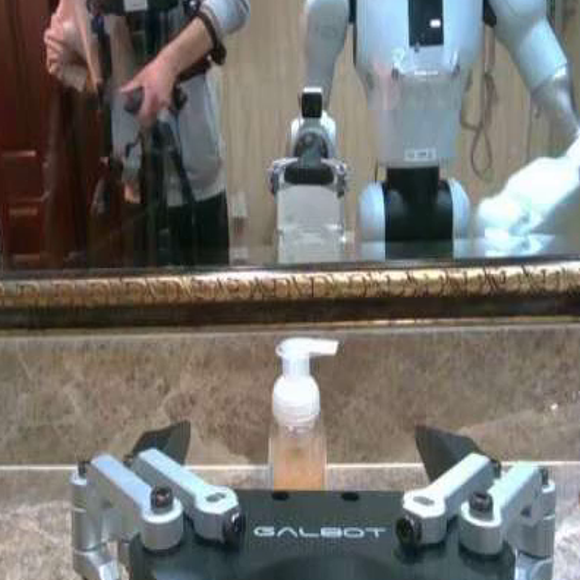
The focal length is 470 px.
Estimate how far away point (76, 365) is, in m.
0.51
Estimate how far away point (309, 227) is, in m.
0.79
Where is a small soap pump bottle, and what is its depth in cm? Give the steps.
Location: (298, 434)
Endpoints: (272, 412), (319, 416)
Span in pixels = sqrt((319 - 272)^2 + (416 - 412)^2) = 47 px
Physical span ≈ 3.9 cm
Distance = focal length * physical span / span in pixels = 470 * 3.9 / 47 = 39.0 cm
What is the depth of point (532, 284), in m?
0.46
